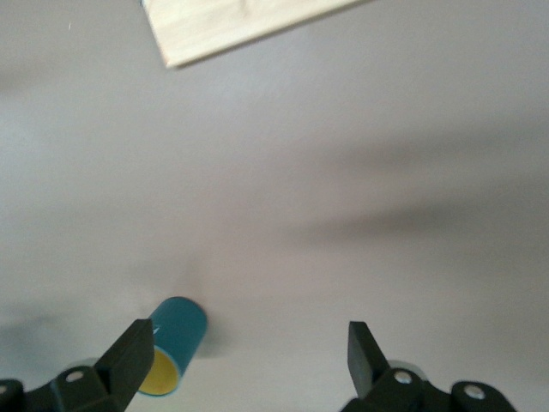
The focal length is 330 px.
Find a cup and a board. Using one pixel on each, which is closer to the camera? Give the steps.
Cup: pixel (176, 344), depth ~ 38.5 cm
Board: pixel (241, 26), depth ~ 31.8 cm
Compare the depths: 31.8 < 38.5
Closer to the camera: board
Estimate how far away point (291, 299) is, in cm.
42.4
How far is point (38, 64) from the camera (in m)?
0.380
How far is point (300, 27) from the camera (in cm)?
32.3
